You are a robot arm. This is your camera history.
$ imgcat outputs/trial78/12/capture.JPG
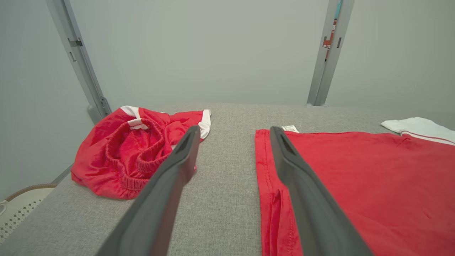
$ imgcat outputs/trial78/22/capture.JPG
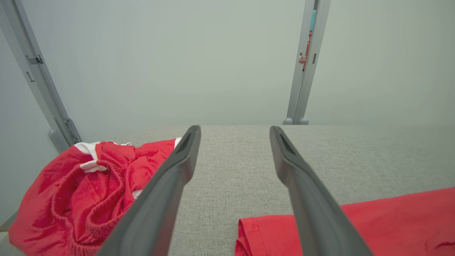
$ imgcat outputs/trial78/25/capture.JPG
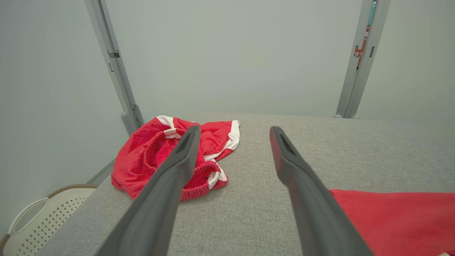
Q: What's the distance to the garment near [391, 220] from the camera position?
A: 18.8 cm
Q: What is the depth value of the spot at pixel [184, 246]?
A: 19.0 cm
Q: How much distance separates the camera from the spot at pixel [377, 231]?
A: 18.1 cm
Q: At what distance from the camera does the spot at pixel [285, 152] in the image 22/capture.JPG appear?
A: 8.3 cm
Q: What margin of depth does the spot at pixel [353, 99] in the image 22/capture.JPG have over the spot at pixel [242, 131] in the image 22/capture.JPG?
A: 28.9 cm
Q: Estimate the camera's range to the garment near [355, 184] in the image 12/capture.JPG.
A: 22.2 cm
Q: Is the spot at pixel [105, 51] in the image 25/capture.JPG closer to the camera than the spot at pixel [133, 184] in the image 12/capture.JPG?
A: no
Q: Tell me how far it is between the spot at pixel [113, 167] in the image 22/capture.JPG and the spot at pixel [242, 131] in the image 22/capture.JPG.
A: 26.2 cm
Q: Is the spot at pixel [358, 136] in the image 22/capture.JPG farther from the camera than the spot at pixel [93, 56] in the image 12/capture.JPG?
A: no
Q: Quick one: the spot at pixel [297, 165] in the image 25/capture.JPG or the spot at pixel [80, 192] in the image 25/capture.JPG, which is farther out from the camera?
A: the spot at pixel [80, 192] in the image 25/capture.JPG
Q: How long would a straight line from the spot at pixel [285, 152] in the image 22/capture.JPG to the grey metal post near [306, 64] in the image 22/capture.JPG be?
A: 65.9 cm
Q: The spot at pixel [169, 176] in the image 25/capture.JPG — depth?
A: 7.2 cm
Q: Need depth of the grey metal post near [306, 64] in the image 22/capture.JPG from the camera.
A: 64.0 cm
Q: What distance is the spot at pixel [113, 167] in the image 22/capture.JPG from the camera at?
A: 23.4 cm
